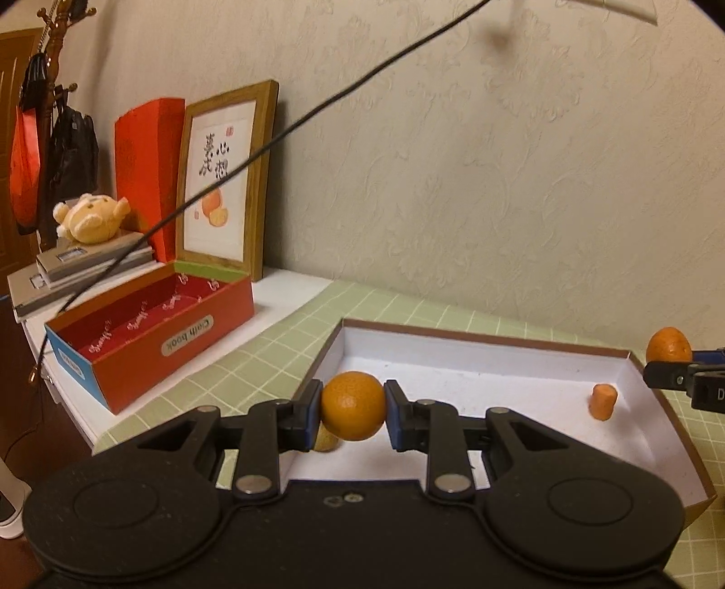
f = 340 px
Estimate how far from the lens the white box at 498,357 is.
Roughly 13 inches.
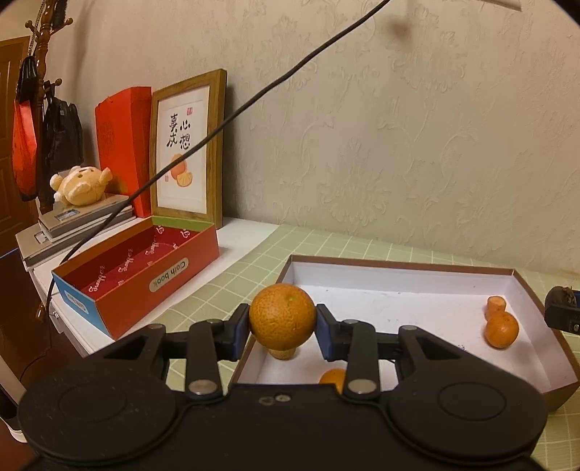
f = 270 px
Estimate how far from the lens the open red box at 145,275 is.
Roughly 12 inches.
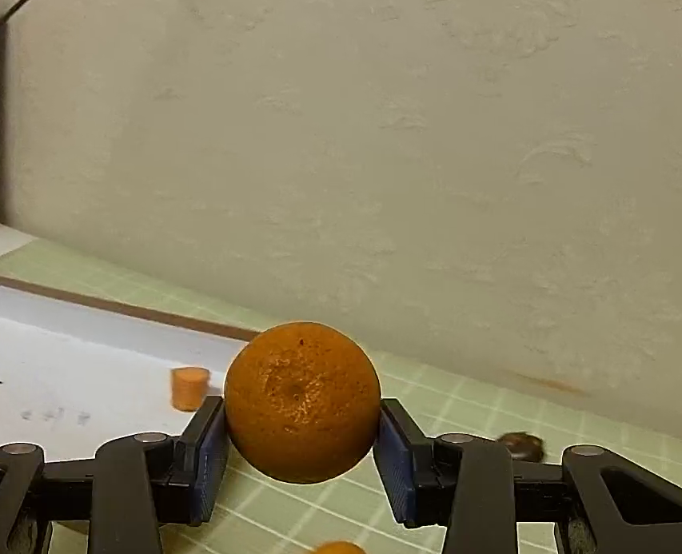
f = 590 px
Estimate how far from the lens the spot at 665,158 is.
Roughly 17 inches.
